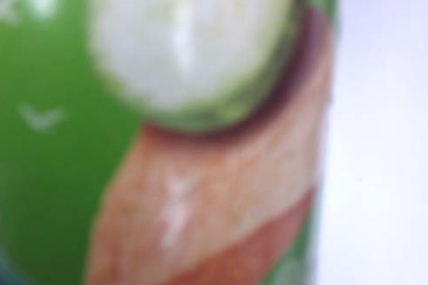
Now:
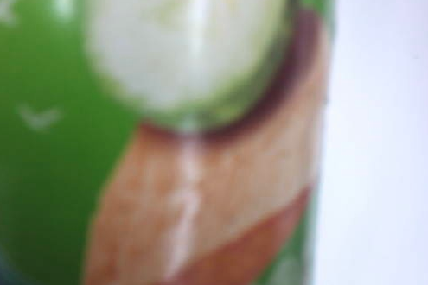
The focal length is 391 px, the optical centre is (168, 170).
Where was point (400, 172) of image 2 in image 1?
[385, 282]
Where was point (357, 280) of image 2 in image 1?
out of view
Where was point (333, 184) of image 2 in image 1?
out of view
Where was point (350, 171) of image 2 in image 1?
out of view
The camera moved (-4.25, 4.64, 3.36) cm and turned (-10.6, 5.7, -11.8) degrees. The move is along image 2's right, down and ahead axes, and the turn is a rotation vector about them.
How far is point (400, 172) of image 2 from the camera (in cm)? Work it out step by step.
Match in image 1: (385, 282)
Lens distortion: small
Corrected for the turn = (385, 282) rotated by (10.6, -5.7, 11.8) degrees = (311, 238)
Shift in x = 311 - 400 = -89 px
Pixels from centre = 311 - 168 = 143 px
Depth = (focal length × move right - pixels from centre × move ahead) / shift = (391 × (-4.25) - 143 × 3.36) / (-89) = (-1661.75 - 480.48) / (-89) = -2142.23 / (-89) = 24.1 cm
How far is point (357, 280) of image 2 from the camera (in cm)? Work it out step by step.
Match in image 1: out of view, so can't triangulate
Estimated depth ≈ 24.7 cm
